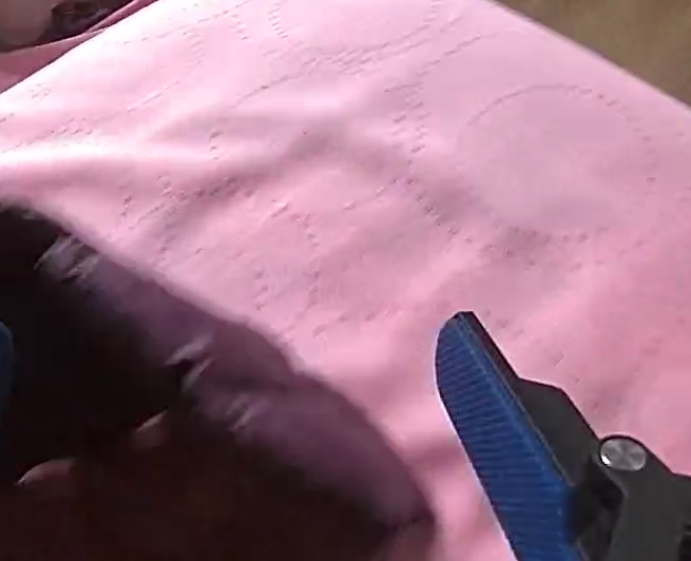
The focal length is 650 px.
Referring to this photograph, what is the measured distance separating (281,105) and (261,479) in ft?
0.683

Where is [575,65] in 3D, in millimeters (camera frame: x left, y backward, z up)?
(-138, -347, 117)

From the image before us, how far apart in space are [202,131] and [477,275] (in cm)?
17.5

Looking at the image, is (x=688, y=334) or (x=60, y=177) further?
(x=60, y=177)

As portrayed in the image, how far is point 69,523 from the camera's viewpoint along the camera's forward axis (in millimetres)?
231

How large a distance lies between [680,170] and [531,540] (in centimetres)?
27.0

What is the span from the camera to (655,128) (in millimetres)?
312

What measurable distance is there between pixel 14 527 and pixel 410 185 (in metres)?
0.238

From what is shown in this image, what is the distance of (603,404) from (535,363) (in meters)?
0.034

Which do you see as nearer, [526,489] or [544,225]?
[526,489]

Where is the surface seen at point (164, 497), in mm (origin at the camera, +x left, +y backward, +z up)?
(67, -237, -87)

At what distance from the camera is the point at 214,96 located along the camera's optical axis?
0.365 metres

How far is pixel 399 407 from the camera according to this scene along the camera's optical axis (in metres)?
0.253

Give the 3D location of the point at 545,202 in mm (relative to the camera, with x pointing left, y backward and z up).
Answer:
(-96, -296, 33)

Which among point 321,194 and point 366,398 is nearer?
point 366,398

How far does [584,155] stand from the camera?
0.309 meters

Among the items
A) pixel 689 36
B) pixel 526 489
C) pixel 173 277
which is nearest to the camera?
pixel 526 489

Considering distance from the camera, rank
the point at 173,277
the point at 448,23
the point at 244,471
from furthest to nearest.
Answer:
the point at 448,23 > the point at 173,277 > the point at 244,471

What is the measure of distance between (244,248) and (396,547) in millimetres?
156

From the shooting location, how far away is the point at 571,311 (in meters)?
0.264

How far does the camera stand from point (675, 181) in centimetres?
29.1

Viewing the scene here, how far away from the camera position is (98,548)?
22.5 centimetres

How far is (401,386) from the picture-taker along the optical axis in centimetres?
25.7
